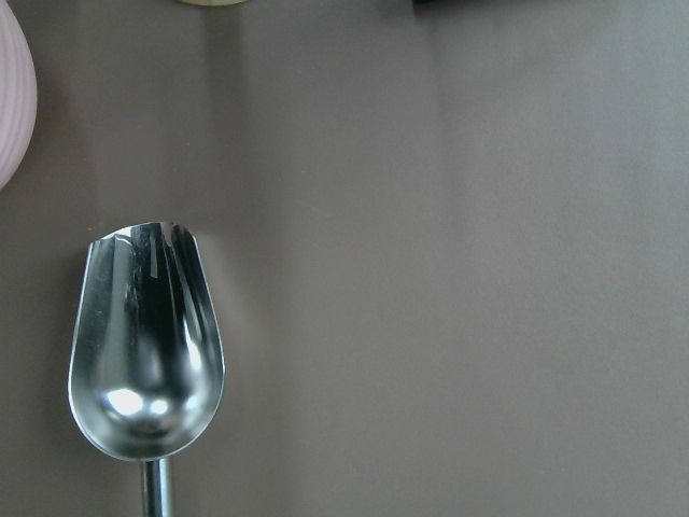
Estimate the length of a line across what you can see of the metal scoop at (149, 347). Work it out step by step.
Physical size ≈ 14.6 cm
Opposite edges: (135, 460), (166, 223)
Size in pixels = √((166 - 135)² + (460 - 223)²) = 239 px
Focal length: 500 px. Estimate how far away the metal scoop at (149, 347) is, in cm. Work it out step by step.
Depth = focal length × physical size / size in pixels = 500 × 14.6 / 239 = 30.5 cm
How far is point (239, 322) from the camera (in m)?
0.338
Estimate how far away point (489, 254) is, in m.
0.330
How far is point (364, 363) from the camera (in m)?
0.336
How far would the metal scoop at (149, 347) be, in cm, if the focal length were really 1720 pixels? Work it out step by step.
Depth = focal length × physical size / size in pixels = 1720 × 14.6 / 239 = 105.1 cm
